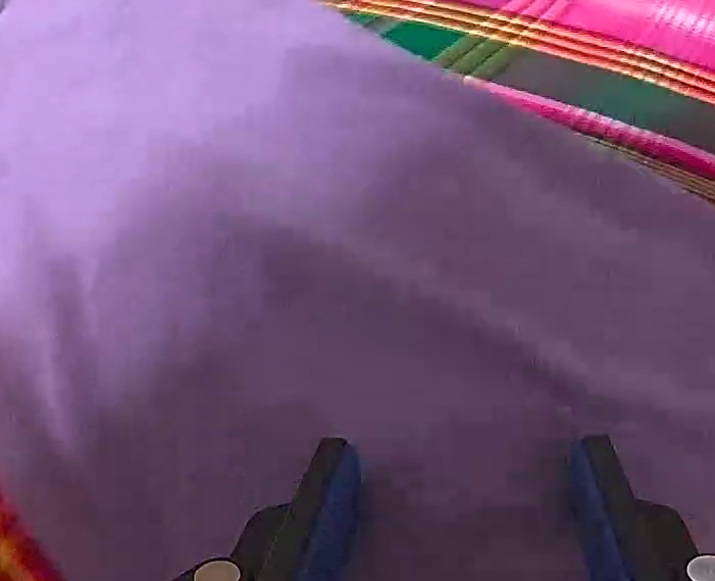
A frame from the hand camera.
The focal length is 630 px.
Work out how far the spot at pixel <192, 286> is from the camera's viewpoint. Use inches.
6.5 in

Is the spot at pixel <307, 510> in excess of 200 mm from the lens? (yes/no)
No

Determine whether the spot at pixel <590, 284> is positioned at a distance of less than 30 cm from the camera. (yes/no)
Yes

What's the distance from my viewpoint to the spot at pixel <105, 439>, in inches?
5.5 in

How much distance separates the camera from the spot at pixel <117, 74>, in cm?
25.7 cm

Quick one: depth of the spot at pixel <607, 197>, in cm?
15.5 cm

